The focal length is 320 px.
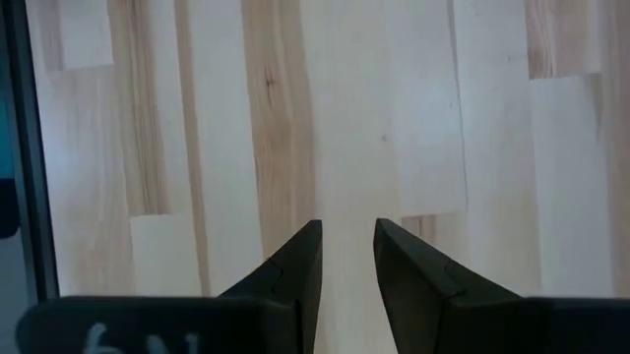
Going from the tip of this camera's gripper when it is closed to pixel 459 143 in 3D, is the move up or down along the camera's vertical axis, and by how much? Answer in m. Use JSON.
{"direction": "up", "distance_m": 0.042}

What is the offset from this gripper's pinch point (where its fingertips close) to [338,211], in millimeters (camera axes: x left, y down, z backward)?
(-2, 2, -99)

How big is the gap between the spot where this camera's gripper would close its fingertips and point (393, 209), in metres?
0.104

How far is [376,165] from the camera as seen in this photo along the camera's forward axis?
8.10 inches

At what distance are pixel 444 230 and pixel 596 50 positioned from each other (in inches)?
5.76

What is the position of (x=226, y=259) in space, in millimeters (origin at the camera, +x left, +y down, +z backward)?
(61, 53, -212)

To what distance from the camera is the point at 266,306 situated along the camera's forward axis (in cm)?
4.0

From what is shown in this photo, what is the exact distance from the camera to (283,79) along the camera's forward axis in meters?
0.206

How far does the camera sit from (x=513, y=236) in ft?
0.671

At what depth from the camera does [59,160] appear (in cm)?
21.2

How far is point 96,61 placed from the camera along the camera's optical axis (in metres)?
0.209

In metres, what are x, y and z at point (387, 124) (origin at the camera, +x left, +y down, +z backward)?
(-0.044, -0.035, -0.205)

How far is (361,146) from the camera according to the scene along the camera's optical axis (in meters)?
0.206

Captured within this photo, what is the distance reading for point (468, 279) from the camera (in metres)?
0.065

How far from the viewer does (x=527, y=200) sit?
8.00 inches

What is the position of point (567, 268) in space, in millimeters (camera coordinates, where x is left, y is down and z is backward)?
(-160, 57, -204)

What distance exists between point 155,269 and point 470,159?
21.9cm

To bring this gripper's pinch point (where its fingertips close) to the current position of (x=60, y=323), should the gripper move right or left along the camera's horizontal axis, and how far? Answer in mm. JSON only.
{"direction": "left", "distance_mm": 40}

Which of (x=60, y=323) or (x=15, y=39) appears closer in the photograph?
(x=60, y=323)

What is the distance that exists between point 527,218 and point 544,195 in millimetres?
19

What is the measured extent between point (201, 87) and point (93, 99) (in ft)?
0.241

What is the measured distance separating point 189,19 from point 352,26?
106 mm

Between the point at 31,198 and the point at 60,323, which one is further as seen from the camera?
the point at 31,198

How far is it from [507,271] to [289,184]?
0.496ft
